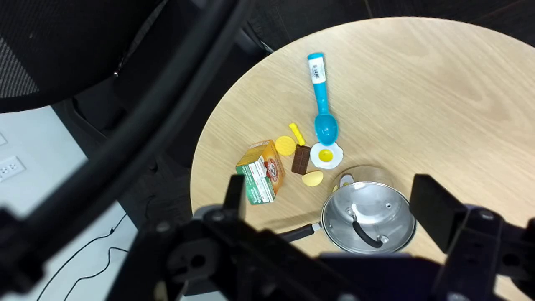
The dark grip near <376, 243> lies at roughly 0.602 metres from the camera.
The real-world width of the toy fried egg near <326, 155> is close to 0.069 metres.
